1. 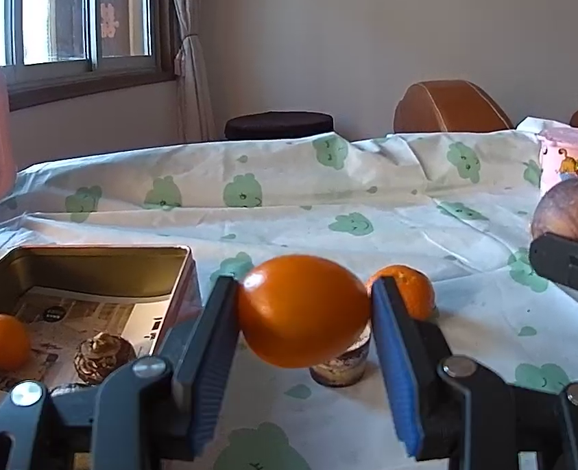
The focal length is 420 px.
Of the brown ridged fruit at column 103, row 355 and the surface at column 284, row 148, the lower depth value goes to the brown ridged fruit at column 103, row 355.
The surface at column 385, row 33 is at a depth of 2.28 meters.
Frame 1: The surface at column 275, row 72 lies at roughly 2.49 meters from the camera.
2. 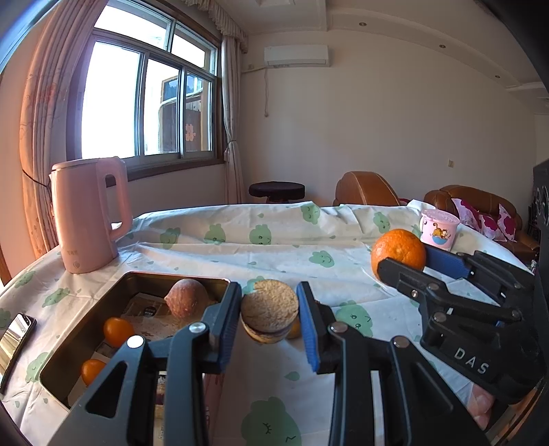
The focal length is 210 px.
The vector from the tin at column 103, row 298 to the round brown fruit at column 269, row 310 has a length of 0.20 meters.
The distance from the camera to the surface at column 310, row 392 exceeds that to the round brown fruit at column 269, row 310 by 0.03 meters.
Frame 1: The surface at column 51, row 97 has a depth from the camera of 1.35 meters.
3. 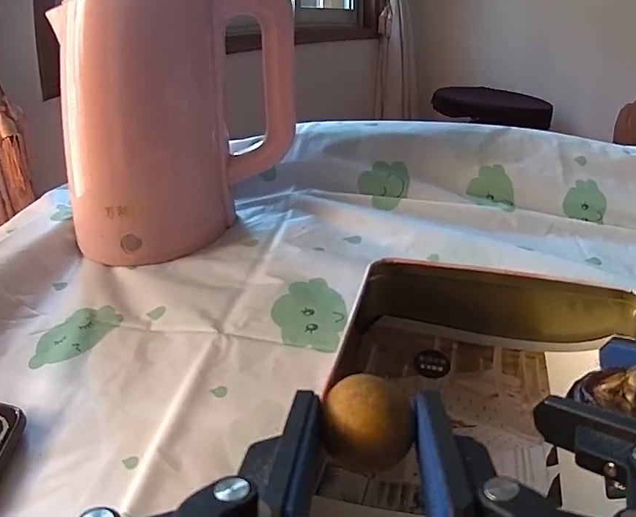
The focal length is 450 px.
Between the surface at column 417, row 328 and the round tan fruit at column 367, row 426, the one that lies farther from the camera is the surface at column 417, row 328.
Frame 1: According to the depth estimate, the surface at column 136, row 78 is 1.90 meters from the camera.
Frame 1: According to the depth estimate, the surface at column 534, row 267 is 0.15 meters from the camera.
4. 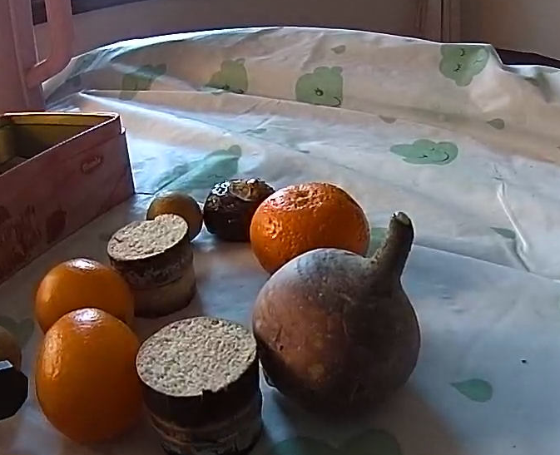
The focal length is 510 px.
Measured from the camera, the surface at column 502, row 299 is 0.19 meters away.
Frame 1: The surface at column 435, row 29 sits 2.21 meters from the camera.
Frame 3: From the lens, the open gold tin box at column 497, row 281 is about 0.21 meters away.
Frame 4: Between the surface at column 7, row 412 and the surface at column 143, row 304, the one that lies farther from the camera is the surface at column 143, row 304.
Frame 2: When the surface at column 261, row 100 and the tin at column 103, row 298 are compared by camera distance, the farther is the surface at column 261, row 100.
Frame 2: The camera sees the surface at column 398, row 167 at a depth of 2.10 meters.
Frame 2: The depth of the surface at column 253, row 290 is 0.12 meters.
